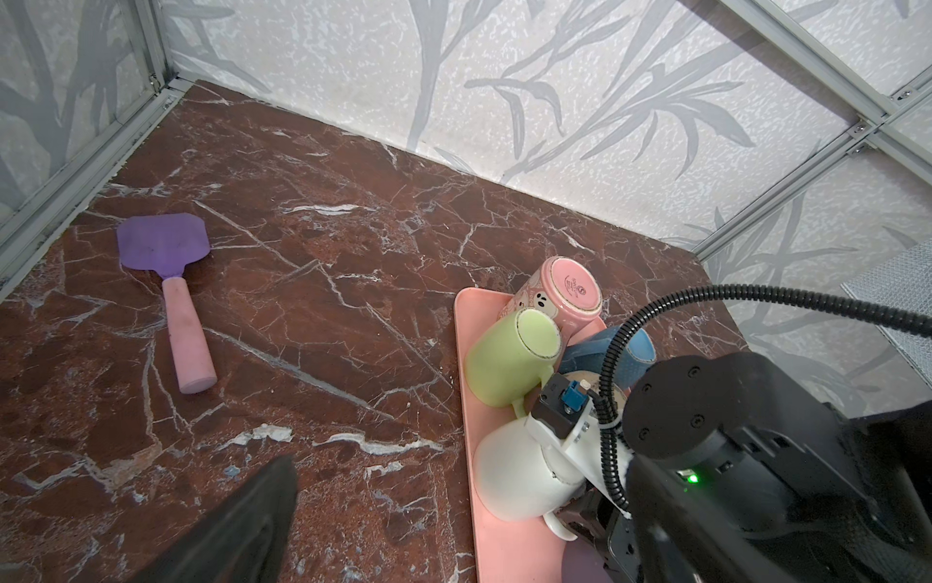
**Question:** What's the lateral misalignment of the purple spatula at (x=160, y=241) relative to the jaws (cm)? No need to be exact. Just the number. Use signs: + is right.
**Answer:** -30

**Question:** Am I closer to the green mug at (x=512, y=357) or to the pink mug at (x=561, y=288)?
**Answer:** green mug

**Question:** Along the gripper's pointing direction, would the blue mug at (x=584, y=357) lie beyond a 17 cm advance?
**Answer:** yes

**Question:** What's the approach distance from the fingertips to the purple spatula at (x=160, y=241) (cm)? No need to be exact. Just the number.
**Answer:** 25

**Question:** Would a 6 cm advance of the TCP along its approach vector fall short of the pink tray at (x=519, y=551)?
**Answer:** yes

**Question:** With depth held fixed, what translation aligns the gripper with the pink tray at (x=519, y=551) (cm)? No need to be exact. Just the number. Use signs: + is right and up.
**Answer:** +6, -27

**Question:** In order to align with the blue mug at (x=584, y=357), should the arm translate left or right?
**Answer:** right

